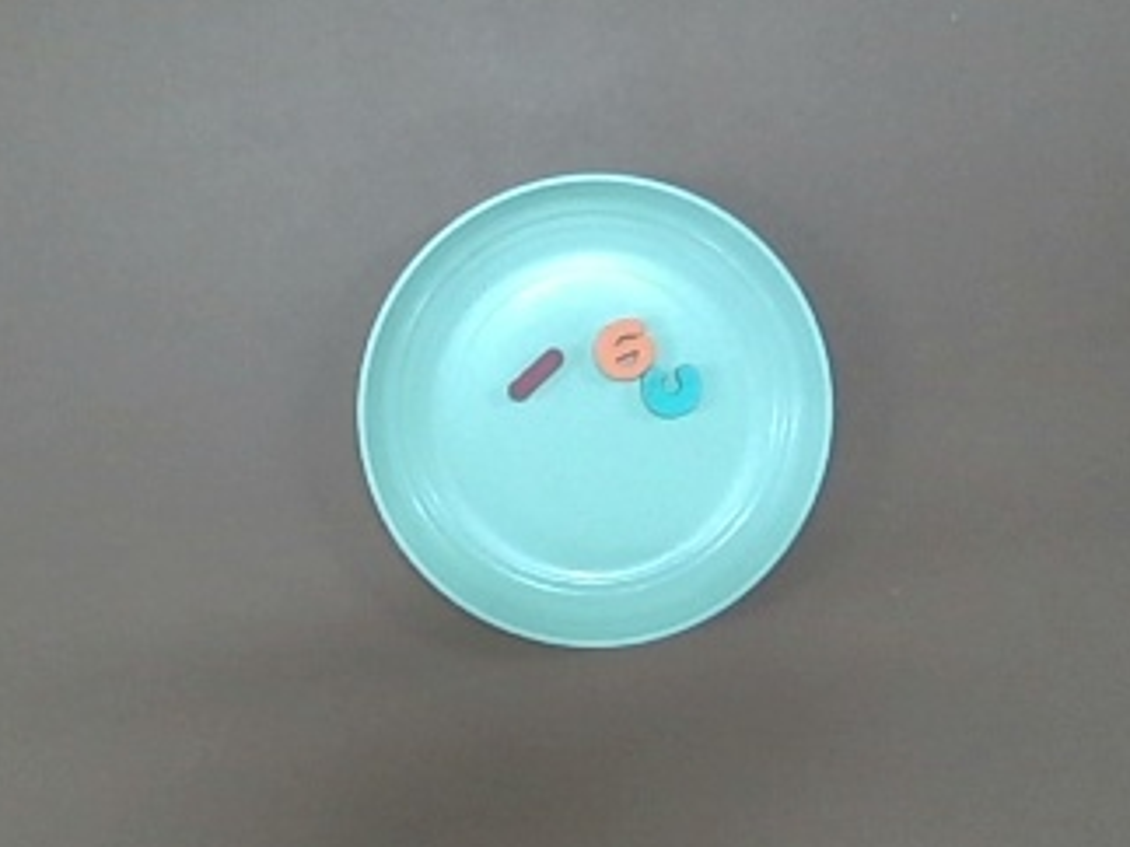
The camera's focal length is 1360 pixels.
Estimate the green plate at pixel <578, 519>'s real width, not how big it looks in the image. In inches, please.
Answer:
7.7
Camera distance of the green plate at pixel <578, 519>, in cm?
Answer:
58.5
